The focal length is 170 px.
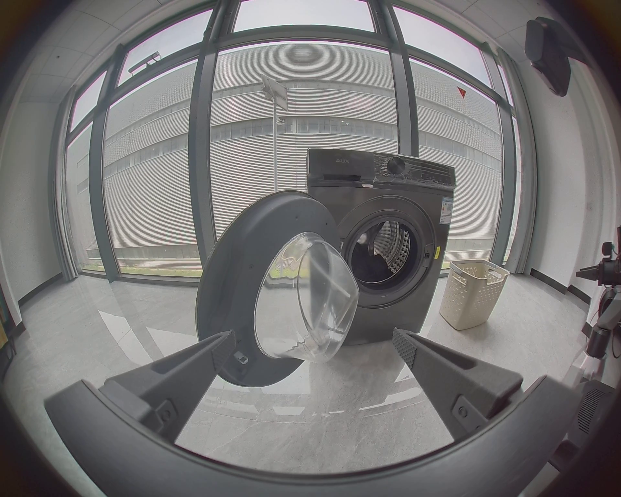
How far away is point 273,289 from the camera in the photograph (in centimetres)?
27.1

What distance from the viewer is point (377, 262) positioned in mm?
758

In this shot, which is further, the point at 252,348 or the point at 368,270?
the point at 368,270

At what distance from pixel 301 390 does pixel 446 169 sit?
100.7cm

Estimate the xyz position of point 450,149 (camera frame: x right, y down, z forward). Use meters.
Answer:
(1.115, -0.776, 0.963)

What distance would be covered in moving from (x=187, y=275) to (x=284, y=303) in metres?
1.453

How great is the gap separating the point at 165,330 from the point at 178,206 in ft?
3.000

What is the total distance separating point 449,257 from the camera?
1.316m

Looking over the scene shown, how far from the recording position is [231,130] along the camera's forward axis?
37.87 inches

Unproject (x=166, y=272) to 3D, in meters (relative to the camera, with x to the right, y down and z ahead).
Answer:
(-1.347, 0.232, 1.274)

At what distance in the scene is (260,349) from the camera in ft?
0.870

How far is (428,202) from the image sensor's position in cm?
52.3

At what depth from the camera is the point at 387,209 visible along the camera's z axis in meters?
0.533

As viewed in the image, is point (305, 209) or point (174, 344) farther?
point (174, 344)

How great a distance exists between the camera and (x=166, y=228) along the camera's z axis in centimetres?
114.8

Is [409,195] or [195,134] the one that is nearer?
[409,195]

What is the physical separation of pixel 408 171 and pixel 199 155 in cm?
118.7

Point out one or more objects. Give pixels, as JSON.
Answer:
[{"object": "tripod stand", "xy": [605, 303]}]
